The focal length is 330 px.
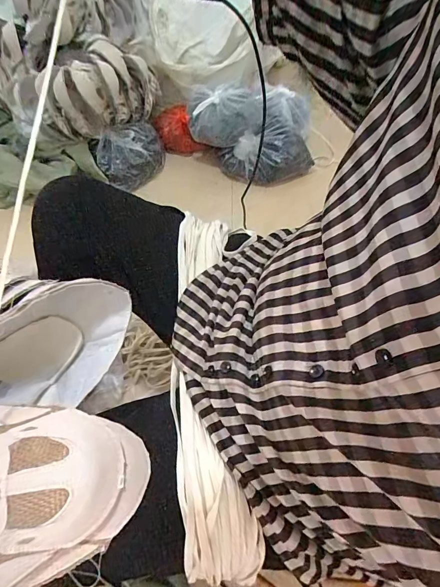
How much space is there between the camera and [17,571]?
25.1 centimetres

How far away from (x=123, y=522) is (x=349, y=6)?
0.473 meters

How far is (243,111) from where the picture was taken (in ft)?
3.353

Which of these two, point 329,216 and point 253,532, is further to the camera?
point 253,532

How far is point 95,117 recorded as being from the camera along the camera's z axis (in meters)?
0.983

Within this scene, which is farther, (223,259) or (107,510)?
(223,259)

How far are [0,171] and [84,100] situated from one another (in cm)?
39.2

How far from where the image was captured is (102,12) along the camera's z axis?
1025 mm

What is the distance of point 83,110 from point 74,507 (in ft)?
3.242

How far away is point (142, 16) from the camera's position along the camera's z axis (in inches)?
45.43

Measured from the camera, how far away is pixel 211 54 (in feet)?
3.713

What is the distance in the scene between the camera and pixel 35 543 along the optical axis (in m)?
0.248

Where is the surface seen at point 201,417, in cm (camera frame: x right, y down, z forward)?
(-1.9, 12.6, 33.8)

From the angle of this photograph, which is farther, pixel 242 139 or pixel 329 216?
pixel 242 139

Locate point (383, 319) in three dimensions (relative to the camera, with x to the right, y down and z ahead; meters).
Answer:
(0.097, 0.015, 0.198)

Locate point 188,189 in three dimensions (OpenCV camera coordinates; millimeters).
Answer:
(-111, -365, 1163)

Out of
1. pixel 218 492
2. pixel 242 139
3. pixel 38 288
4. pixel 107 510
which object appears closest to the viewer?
pixel 107 510

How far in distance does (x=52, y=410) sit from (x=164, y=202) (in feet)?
3.186

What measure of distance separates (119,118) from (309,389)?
3.529 feet

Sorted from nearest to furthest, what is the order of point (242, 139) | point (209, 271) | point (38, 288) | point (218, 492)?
point (218, 492)
point (38, 288)
point (209, 271)
point (242, 139)

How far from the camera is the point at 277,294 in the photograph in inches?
12.20

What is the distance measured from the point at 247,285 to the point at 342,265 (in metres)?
0.143

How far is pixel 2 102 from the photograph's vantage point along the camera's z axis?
1.212 meters
